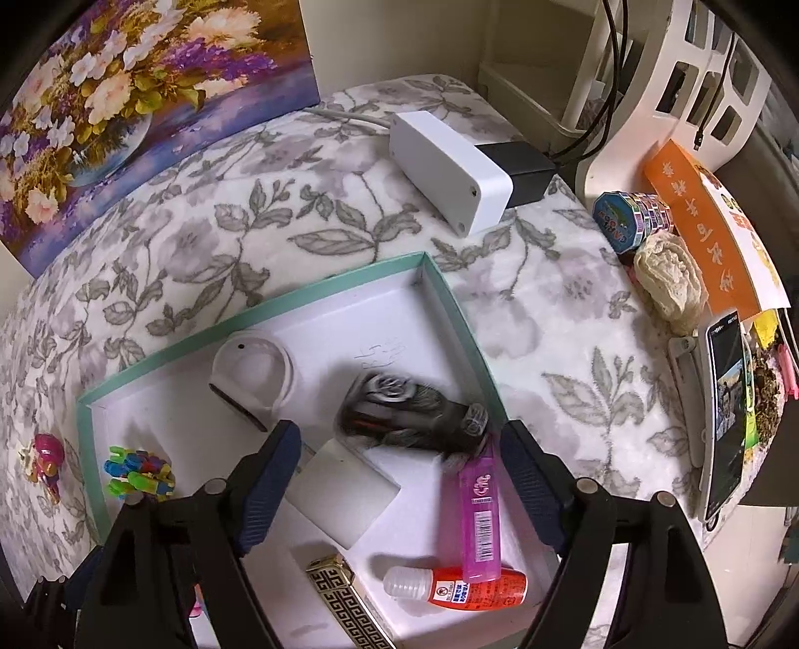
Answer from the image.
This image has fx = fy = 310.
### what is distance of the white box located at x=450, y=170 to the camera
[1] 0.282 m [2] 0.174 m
2

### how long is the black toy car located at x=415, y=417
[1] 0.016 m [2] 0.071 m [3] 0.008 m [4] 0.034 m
2

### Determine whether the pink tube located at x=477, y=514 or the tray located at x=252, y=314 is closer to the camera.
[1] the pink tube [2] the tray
1

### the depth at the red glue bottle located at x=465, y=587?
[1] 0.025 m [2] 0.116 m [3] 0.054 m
2

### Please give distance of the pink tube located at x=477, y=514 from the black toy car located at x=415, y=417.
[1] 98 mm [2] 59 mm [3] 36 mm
2

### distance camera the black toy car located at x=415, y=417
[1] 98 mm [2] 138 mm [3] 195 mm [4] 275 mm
2

